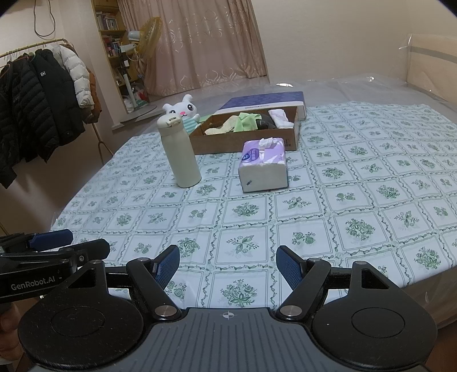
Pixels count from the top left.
After the wrist spins the camera 180 degrees about its viewing axis, where does the floral cloth at [372, 191] appear, left or right?
(A) right
(B) left
B
Would a gripper entering from the left border of the photo reach the floral cloth at [372, 191] sooner than one entering from the right border?
(A) yes
(B) no
B
